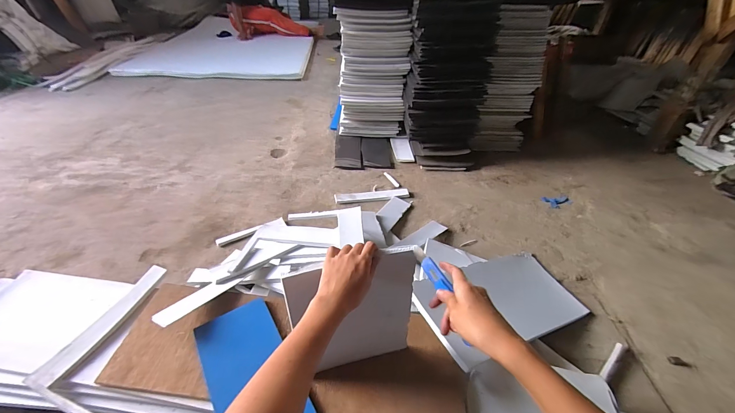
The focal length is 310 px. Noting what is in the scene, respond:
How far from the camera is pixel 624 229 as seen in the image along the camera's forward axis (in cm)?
110.2

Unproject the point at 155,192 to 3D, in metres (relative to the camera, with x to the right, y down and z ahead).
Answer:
(-0.813, -0.053, 1.188)

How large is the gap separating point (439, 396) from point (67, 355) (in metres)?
0.747

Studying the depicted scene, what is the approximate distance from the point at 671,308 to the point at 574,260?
0.833 feet

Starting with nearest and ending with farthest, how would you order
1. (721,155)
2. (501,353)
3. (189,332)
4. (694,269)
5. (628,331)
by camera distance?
(501,353) < (189,332) < (628,331) < (694,269) < (721,155)

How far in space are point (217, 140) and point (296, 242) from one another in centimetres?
90.5

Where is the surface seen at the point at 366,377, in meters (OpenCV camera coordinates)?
(-0.001, 0.333, 0.601)

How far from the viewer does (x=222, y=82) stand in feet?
6.986

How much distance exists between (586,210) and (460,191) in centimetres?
47.2

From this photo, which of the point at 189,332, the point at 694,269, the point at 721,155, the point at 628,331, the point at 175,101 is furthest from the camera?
the point at 175,101

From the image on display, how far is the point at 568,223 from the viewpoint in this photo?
3.669 feet

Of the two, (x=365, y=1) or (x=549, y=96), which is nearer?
(x=365, y=1)

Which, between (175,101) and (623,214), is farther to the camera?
(175,101)

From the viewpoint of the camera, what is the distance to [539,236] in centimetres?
105.9

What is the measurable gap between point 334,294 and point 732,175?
178.9cm

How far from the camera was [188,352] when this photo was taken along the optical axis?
24.89 inches

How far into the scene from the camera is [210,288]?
73.0 centimetres

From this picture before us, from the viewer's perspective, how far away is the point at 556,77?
145.4 cm

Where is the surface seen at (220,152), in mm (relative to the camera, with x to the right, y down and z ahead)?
(-674, -247, 1419)

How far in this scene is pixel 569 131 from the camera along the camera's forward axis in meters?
1.502

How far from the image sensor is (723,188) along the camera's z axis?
1.257 meters

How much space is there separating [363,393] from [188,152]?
4.286 ft

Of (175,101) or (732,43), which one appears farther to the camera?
(175,101)
